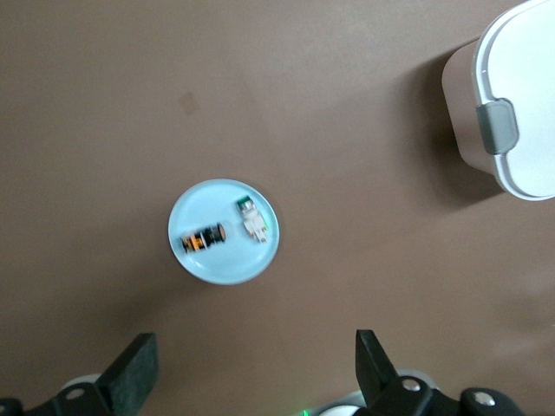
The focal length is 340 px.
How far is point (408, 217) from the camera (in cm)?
59.3
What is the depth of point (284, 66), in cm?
51.8
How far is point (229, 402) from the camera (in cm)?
68.2
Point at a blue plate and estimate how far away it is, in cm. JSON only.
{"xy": [236, 260], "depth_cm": 59.5}
